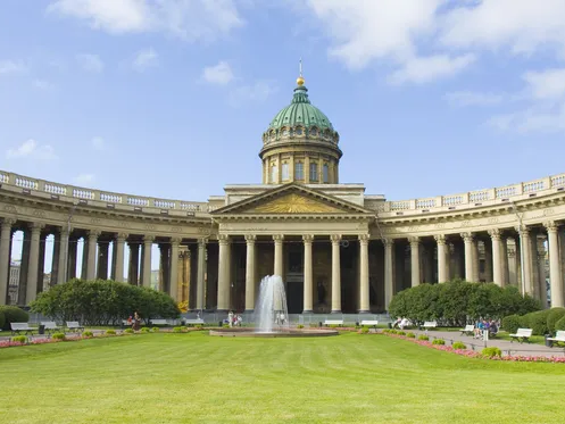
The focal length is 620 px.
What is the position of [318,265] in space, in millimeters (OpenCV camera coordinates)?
(4341, 6372, 74112)

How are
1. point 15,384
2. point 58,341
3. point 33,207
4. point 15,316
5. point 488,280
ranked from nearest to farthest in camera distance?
point 15,384 → point 58,341 → point 15,316 → point 33,207 → point 488,280

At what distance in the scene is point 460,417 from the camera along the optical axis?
38.8ft

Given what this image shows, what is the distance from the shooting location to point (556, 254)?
53.5 meters

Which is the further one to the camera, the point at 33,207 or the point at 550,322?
the point at 33,207

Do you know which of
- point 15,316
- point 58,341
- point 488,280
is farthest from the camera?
point 488,280

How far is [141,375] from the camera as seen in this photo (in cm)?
1844

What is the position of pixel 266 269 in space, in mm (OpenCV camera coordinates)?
(-1872, 6844, 73493)

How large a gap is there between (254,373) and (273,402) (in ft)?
18.5

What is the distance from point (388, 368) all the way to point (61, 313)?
33.2 m

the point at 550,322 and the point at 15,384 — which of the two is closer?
the point at 15,384

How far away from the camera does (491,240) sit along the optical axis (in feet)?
209

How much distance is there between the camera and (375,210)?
222ft

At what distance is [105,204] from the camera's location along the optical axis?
63078 millimetres

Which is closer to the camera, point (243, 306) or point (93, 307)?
point (93, 307)

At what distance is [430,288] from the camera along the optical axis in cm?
5082

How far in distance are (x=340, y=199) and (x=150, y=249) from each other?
2074 centimetres

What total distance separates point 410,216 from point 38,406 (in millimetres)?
55136

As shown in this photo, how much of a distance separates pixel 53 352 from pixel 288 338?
573 inches

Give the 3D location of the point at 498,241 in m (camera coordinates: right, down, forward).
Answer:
(20.71, 2.84, 59.26)

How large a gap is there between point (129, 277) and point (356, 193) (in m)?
27.3

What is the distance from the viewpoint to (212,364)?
2174cm

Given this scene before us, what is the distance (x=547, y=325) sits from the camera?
121 ft
